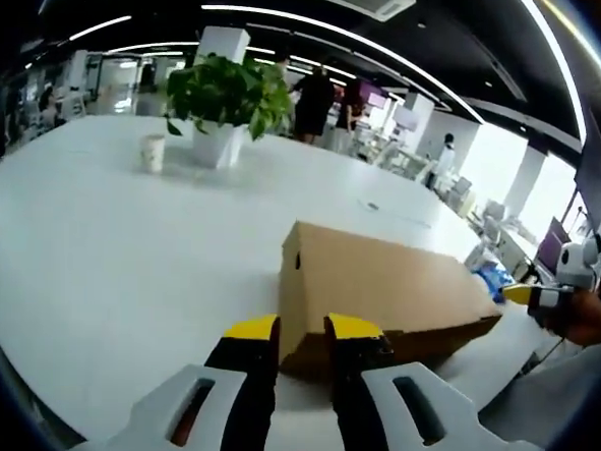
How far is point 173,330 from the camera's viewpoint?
183 millimetres

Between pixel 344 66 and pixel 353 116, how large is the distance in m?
4.296

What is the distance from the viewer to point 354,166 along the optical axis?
986mm

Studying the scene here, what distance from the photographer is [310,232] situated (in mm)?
233

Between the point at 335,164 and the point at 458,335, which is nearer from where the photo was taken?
the point at 458,335

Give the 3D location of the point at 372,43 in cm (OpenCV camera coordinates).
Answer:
(145.4, -370.6, 303.0)

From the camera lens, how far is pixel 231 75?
0.364 metres

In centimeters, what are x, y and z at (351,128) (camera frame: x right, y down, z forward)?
(70.6, -134.6, 273.6)

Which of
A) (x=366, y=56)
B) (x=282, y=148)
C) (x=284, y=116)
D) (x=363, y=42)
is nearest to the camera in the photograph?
(x=284, y=116)

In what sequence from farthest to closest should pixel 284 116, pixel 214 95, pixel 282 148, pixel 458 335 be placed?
pixel 282 148 → pixel 284 116 → pixel 214 95 → pixel 458 335

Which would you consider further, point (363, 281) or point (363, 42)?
point (363, 42)

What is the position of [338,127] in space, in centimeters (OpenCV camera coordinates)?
(52.0, -135.6, 275.1)

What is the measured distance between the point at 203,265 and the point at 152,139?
34.4cm

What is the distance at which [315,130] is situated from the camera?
2.762 meters

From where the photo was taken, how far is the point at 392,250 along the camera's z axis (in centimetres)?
25.4

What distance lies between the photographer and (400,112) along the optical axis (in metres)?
3.287

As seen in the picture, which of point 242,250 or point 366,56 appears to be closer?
point 242,250

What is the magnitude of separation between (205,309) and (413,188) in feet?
3.739

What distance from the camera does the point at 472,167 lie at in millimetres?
3966

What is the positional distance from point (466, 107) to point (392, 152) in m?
3.732

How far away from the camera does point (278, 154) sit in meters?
0.788

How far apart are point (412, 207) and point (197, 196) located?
29.39 inches

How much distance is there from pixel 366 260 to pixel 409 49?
525.4 cm
